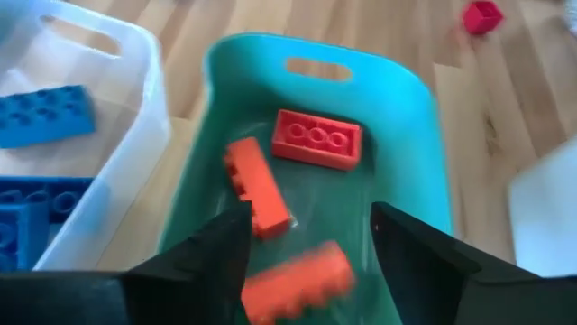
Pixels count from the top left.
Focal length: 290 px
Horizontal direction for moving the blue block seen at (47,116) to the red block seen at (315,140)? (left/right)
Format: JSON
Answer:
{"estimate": "right"}
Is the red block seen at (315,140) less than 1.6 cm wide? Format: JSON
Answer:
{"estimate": false}
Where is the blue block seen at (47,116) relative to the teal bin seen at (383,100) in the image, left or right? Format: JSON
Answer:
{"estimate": "left"}
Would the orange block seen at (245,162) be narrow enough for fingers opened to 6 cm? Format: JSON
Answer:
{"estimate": true}
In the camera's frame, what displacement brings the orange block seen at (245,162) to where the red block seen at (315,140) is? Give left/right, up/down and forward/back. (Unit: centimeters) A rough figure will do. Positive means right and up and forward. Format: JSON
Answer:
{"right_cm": 5, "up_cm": 2, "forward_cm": 3}
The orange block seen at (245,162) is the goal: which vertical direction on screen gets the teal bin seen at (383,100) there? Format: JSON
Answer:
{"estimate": "down"}
